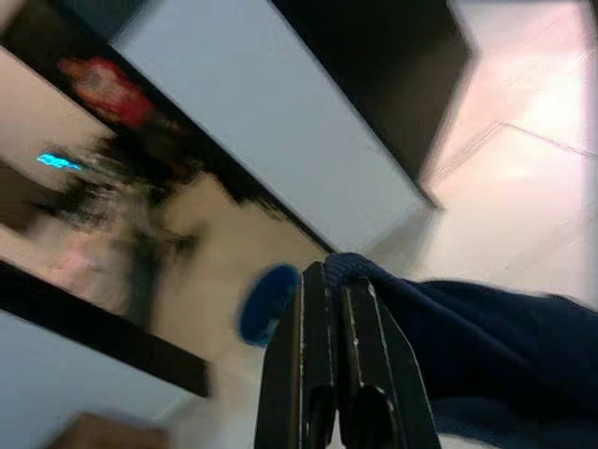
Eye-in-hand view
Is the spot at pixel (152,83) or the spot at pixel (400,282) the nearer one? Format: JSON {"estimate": "spot at pixel (400,282)"}
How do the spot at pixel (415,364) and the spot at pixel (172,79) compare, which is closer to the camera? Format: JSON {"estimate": "spot at pixel (415,364)"}
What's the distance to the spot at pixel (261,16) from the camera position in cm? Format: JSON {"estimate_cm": 88.3}
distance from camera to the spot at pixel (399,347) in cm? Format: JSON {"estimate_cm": 7.6}
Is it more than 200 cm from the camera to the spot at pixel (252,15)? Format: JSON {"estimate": false}
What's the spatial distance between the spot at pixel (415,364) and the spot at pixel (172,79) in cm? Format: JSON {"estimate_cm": 96.8}
